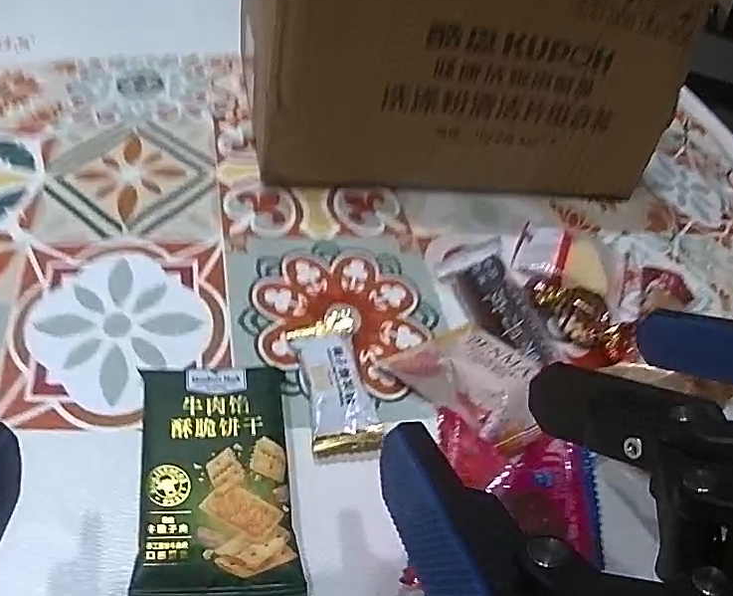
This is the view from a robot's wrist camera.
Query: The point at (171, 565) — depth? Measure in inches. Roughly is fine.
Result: 6 in
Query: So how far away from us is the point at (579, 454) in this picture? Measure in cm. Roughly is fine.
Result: 20 cm
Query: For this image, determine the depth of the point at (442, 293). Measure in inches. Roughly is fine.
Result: 11 in
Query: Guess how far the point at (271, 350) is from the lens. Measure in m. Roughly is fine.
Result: 0.23 m
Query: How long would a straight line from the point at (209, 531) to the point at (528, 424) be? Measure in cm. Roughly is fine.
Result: 11 cm
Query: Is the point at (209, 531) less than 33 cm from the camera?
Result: Yes
